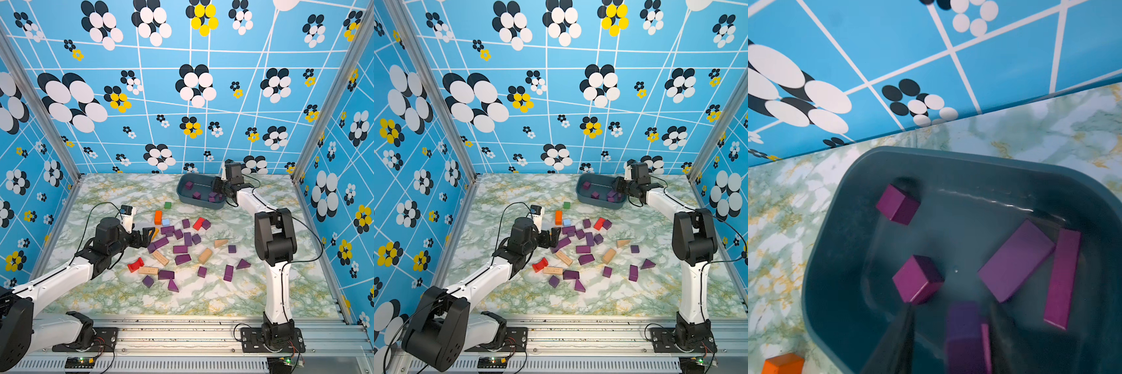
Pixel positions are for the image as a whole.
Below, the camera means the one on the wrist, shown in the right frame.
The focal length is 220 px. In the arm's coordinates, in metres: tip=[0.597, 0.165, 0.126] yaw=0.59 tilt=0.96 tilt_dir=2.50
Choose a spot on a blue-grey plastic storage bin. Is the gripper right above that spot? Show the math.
Blue-grey plastic storage bin: pixel (836, 234)
Going straight down, the gripper lands at: (999, 305)
Error right in the image ≈ -0.148 m
Error up in the image ≈ 0.057 m
Image right, in the arm's axes = (cos(yaw), sin(yaw)) = (cos(0.59), sin(0.59)) = (0.831, 0.556)
Image up, in the arm's axes = (-sin(yaw), cos(yaw)) = (-0.556, 0.831)
Move = error right * image right + error up * image up = -0.148 * (0.831, 0.556) + 0.057 * (-0.556, 0.831) = (-0.155, -0.035) m
New position = tip + move = (0.597, 0.165) + (-0.155, -0.035) = (0.442, 0.130) m
Distance to move = sqrt((-0.155)^2 + (-0.035)^2) = 0.159 m
Lined up (within 0.02 m)? 0.159 >= 0.02, so no
